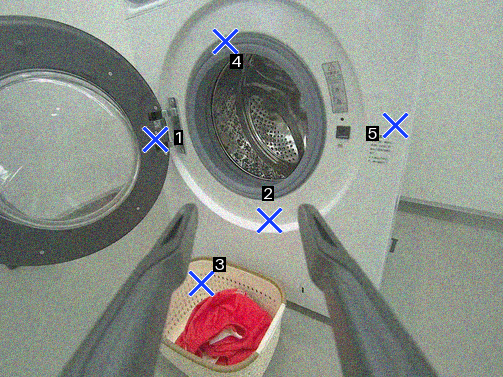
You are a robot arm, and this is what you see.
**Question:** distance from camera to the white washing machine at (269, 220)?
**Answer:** 583 millimeters

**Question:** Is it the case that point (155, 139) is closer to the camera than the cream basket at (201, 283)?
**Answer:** yes

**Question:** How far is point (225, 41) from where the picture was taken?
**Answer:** 466 millimeters

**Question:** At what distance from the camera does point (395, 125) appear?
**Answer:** 370 millimeters

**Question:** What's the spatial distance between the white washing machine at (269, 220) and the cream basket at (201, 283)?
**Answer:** 249 millimeters

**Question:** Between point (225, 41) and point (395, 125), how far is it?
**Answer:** 324 millimeters

